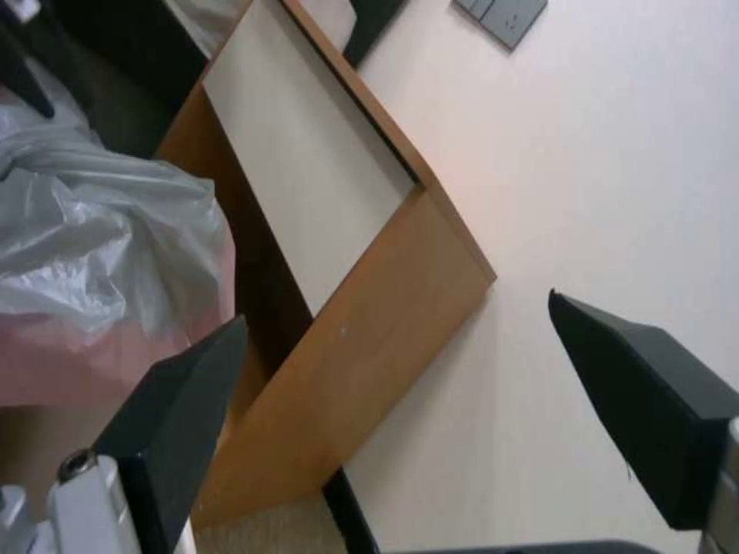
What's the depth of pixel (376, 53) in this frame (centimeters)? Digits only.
83.0

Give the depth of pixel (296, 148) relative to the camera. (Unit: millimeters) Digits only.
442

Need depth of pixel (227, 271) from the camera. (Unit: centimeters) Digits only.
26.5

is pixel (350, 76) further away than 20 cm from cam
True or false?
True

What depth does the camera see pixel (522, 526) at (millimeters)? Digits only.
556

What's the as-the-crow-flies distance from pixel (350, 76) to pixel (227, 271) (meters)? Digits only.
0.215

